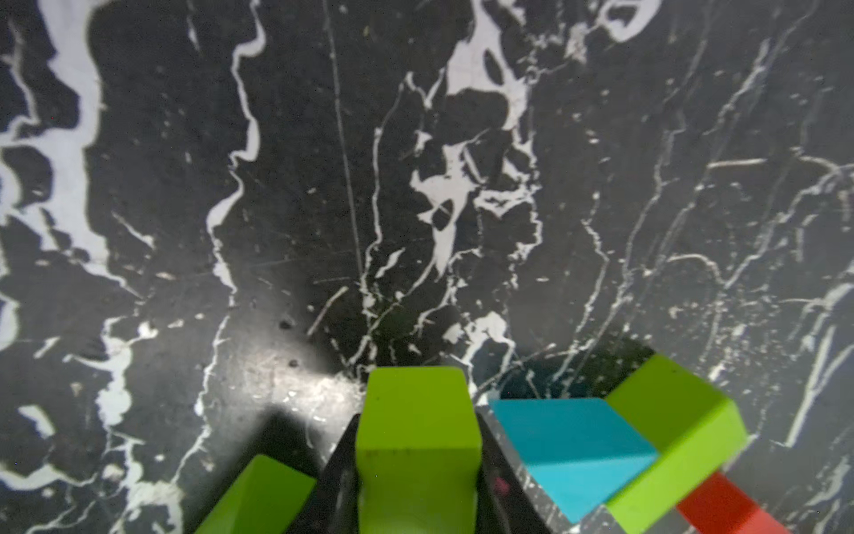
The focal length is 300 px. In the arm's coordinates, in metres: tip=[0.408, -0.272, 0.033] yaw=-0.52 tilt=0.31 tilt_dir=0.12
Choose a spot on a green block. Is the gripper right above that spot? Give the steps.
Green block: at (416, 443)
Spot straight below the gripper: (419, 431)
Offset right in the picture ≈ -0.006 m
Offset up in the picture ≈ 0.019 m (measured in the arm's xy plane; from this camera angle, the point appears below the landing spot)
Picture right, in the arm's axes = (cos(yaw), sin(yaw)) = (cos(-0.52), sin(-0.52)) = (0.868, -0.497)
Picture up, in the arm's axes = (-sin(yaw), cos(yaw)) = (0.497, 0.868)
Move = offset right × picture right + offset up × picture up = -0.006 × (0.868, -0.497) + 0.019 × (0.497, 0.868) = (0.004, 0.019) m
Target = tip + move = (0.408, -0.272) + (0.004, 0.019) = (0.412, -0.253) m
Distance to move = √(0.004² + 0.019²) = 0.019 m
Lined up (within 0.02 m)? 0.019 < 0.02, so yes
